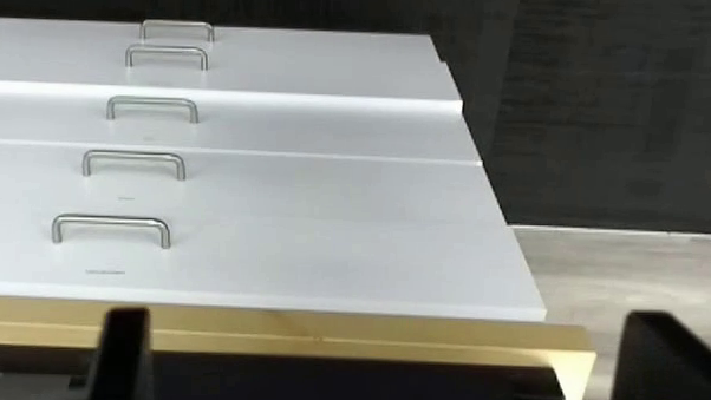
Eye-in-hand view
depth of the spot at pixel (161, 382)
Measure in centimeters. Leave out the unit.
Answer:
65.5
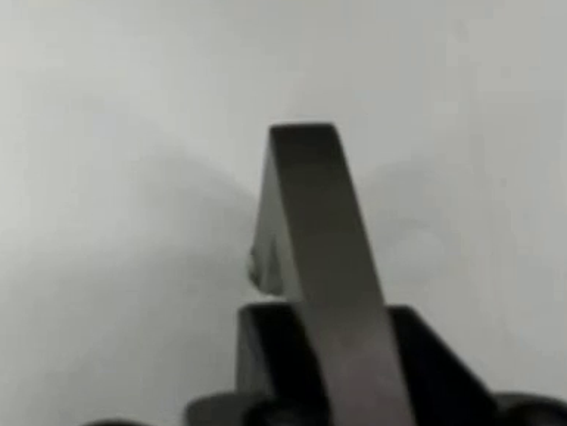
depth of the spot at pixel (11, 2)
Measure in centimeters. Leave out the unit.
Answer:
24.0
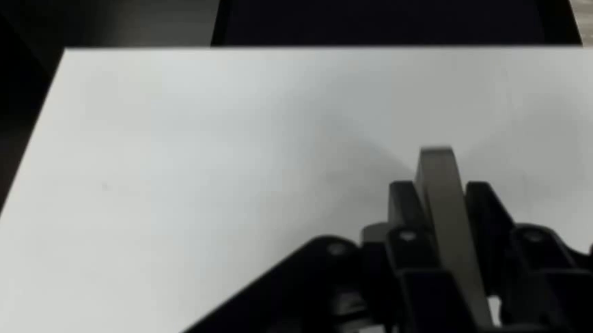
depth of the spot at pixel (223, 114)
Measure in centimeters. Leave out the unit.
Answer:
22.1
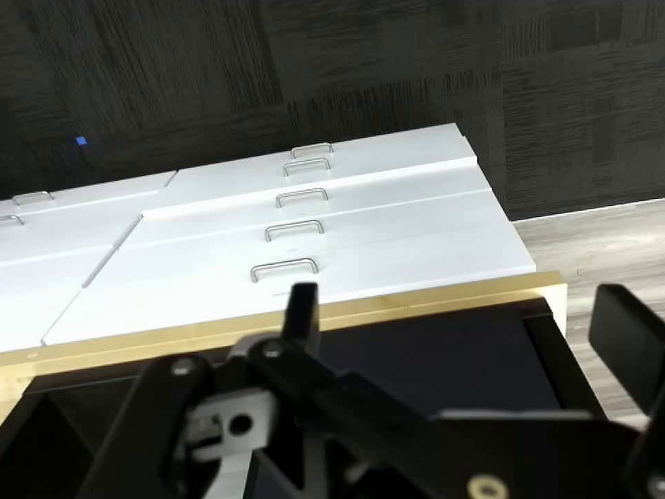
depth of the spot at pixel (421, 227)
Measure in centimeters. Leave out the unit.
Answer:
91.7
